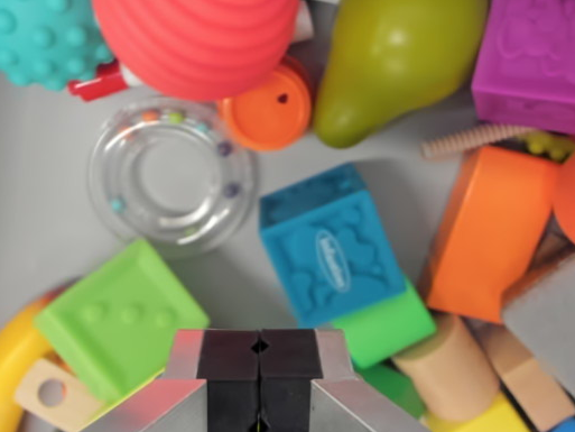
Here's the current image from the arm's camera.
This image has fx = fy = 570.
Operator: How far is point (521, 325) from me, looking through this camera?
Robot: approximately 0.278 m
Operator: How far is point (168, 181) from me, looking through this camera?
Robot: approximately 0.296 m
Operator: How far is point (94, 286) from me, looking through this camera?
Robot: approximately 0.259 m
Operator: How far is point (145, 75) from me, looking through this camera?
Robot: approximately 0.215 m
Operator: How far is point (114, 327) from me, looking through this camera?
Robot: approximately 0.257 m
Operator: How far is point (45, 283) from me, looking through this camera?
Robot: approximately 0.317 m
